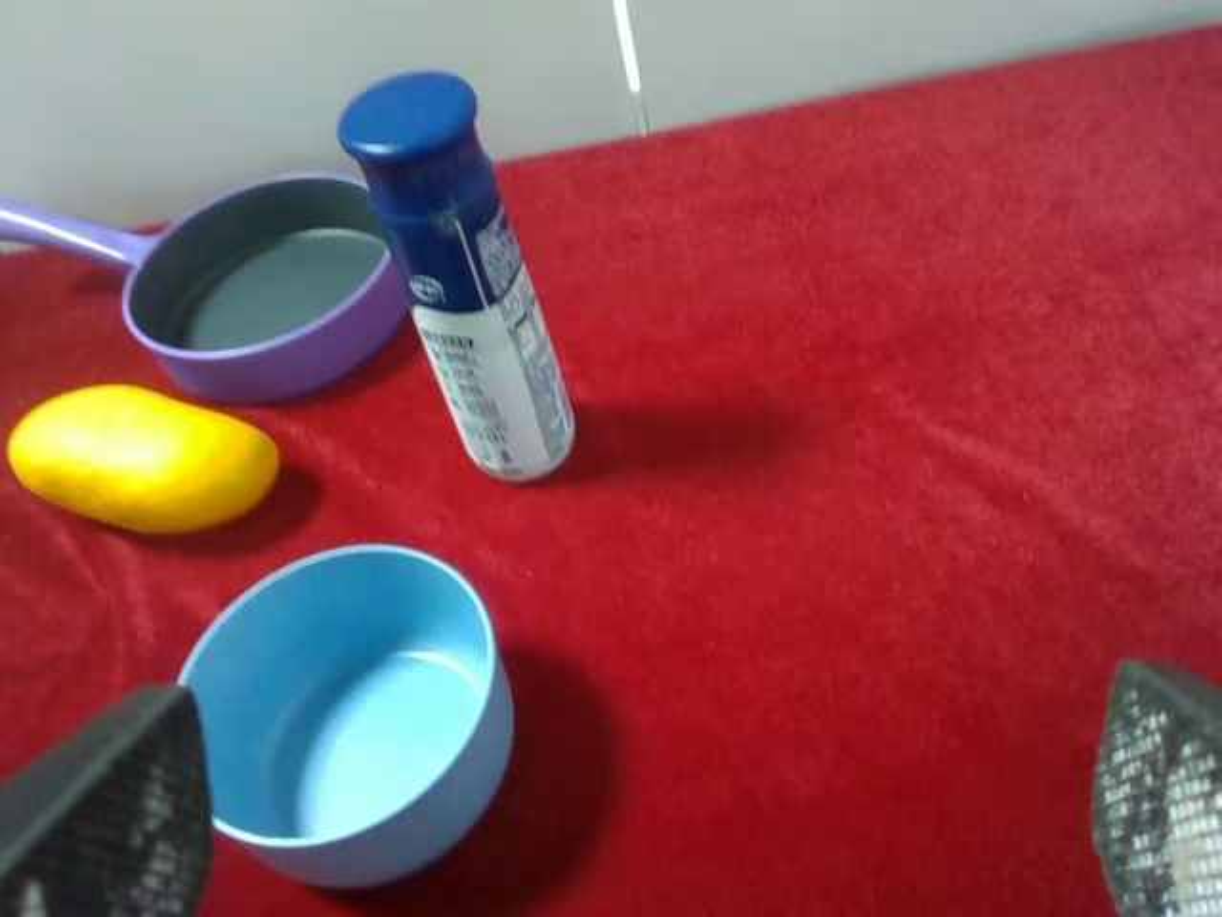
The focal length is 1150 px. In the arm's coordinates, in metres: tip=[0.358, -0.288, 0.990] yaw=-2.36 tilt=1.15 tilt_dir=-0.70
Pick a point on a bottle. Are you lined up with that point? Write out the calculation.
Bottle: at (409, 134)
Where the gripper would land, going straight down: below the image
Error right in the image ≈ -0.087 m
Error up in the image ≈ 0.286 m
Image right, in the arm's axes = (cos(yaw), sin(yaw)) = (cos(-2.36), sin(-2.36)) = (-0.710, -0.704)
Image up, in the arm's axes = (-sin(yaw), cos(yaw)) = (0.704, -0.710)
Move = error right × image right + error up × image up = -0.087 × (-0.710, -0.704) + 0.286 × (0.704, -0.710) = (0.263, -0.142) m
New position = tip + move = (0.358, -0.288) + (0.263, -0.142) = (0.621, -0.430) m
Length of the move = √(0.263² + (-0.142)²) = 0.299 m
Lined up (within 0.02 m)? 0.299 ≥ 0.02, so no
